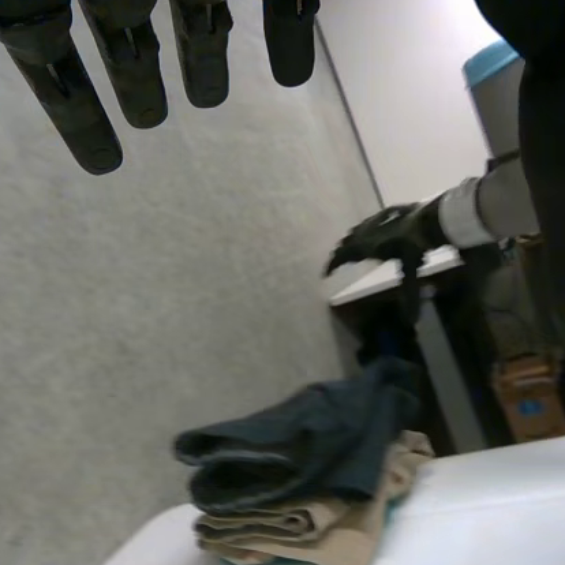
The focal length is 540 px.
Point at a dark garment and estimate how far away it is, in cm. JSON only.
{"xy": [321, 444], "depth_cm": 51.2}
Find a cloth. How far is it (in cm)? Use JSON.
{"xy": [341, 543], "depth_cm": 51.4}
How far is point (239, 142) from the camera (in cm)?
154.6
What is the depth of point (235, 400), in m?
1.166
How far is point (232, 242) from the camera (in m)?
1.353
